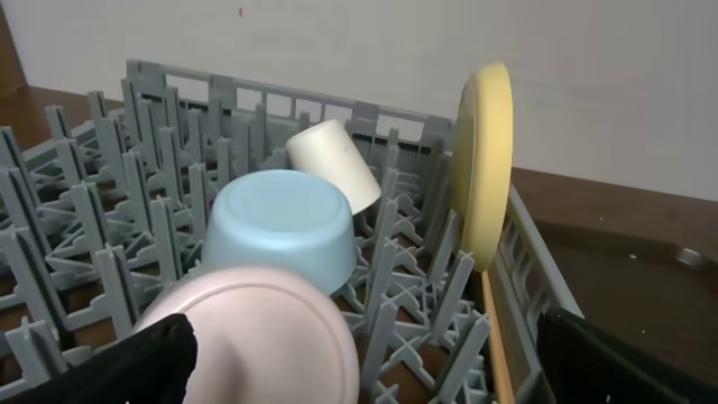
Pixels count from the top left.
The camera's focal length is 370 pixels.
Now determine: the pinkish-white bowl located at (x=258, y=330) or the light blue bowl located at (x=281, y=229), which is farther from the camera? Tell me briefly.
Looks like the light blue bowl.

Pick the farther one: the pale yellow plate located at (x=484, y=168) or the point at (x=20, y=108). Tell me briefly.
The point at (x=20, y=108) is deeper.

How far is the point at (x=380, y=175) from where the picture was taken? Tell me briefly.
I'd estimate 501 millimetres.

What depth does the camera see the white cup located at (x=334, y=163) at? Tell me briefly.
Maybe 330 millimetres.

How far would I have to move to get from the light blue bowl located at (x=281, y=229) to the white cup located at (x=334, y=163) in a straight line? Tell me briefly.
Roughly 112 millimetres in a straight line.

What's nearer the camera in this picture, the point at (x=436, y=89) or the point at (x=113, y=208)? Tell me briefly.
That would be the point at (x=113, y=208).

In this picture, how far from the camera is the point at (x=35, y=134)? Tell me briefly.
466 millimetres.

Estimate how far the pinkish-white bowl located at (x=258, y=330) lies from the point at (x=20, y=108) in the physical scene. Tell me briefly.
roughly 607 millimetres

